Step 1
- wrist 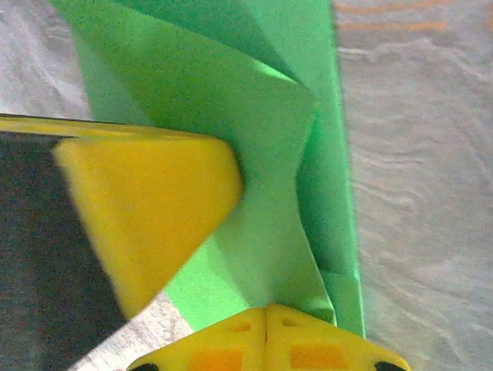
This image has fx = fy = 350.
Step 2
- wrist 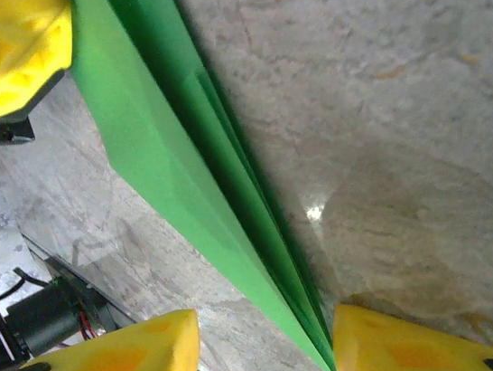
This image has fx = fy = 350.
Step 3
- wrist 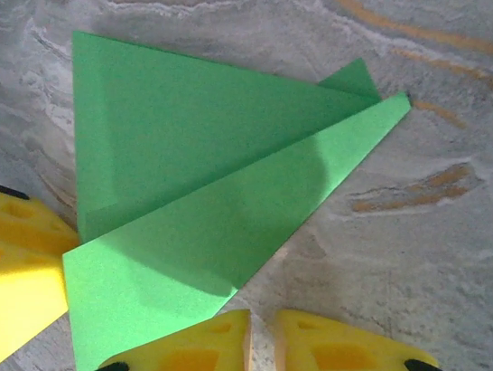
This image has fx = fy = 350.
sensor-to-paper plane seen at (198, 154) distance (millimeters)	93
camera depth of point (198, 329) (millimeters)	78
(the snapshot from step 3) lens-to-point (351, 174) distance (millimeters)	73
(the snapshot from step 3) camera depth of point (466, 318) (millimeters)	65
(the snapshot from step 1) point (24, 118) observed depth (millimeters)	78
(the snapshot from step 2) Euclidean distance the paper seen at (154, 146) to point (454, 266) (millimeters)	102
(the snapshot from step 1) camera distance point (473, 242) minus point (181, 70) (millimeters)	-32
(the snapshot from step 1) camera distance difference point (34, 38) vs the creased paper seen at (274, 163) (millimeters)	65
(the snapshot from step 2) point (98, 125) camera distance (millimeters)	163
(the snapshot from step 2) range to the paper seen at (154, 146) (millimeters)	129
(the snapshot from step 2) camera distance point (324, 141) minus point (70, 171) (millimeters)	-159
